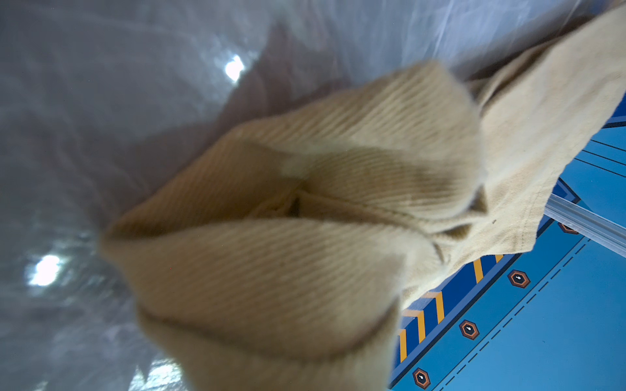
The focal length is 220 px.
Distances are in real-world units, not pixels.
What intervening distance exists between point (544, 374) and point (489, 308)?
155 millimetres

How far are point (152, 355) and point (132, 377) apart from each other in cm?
1.1

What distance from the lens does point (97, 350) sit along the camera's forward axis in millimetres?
67

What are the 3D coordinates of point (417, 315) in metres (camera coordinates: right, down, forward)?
(0.367, 0.381, 0.721)

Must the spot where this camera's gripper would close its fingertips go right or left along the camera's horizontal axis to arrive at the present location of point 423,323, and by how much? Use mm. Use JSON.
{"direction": "right", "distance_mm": 377}

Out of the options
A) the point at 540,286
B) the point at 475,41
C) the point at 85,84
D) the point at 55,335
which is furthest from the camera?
the point at 540,286

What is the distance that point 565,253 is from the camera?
60.5cm

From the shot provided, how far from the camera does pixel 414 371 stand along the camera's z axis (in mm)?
674

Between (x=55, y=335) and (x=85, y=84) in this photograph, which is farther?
(x=55, y=335)

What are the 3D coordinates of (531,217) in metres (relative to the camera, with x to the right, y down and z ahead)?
(0.216, 0.022, 0.210)

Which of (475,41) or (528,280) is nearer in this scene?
(475,41)

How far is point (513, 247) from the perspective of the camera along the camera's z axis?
237 millimetres

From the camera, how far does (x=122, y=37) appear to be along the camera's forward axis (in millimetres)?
35

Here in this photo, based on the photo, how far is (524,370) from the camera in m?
0.57

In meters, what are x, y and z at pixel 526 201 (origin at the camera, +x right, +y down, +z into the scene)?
(0.195, 0.008, 0.194)

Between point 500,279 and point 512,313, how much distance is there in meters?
0.08

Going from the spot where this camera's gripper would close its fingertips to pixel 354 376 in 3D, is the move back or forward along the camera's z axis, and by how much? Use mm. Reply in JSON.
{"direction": "back", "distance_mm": 45}

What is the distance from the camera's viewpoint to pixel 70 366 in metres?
0.07

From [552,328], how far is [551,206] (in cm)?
31.0

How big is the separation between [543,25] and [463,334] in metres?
0.80

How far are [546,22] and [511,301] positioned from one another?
0.79 metres

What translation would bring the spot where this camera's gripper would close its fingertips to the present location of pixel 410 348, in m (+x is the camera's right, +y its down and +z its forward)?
(0.333, 0.418, 0.603)

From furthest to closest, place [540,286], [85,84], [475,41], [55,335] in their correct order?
1. [540,286]
2. [475,41]
3. [55,335]
4. [85,84]

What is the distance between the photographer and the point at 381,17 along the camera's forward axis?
2.31 inches

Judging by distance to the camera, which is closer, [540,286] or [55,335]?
[55,335]

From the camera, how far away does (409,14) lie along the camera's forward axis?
63 mm

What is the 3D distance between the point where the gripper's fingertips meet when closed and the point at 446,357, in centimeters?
80.3
